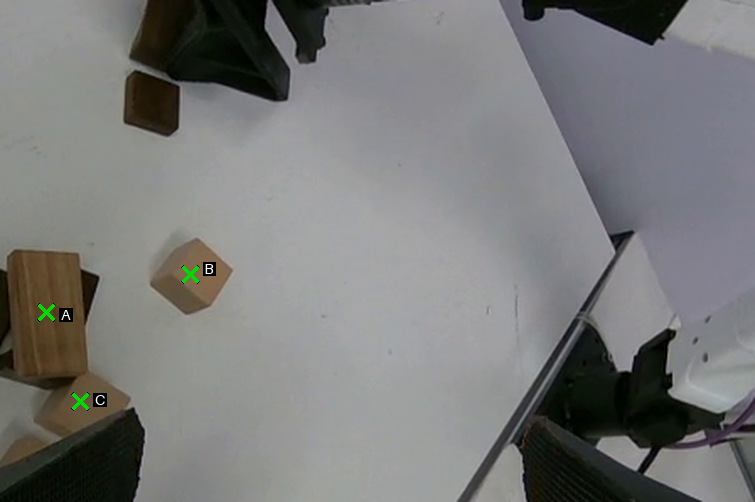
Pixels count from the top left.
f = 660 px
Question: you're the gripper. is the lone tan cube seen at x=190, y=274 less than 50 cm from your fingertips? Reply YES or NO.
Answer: YES

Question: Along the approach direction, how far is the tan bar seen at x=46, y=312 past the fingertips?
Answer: About 12.5 cm, forward only.

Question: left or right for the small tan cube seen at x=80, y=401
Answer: I'd say left.

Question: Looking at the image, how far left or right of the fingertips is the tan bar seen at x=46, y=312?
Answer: Roughly 14.0 cm to the left.

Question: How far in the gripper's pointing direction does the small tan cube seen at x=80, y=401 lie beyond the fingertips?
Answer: Approximately 10.3 cm.

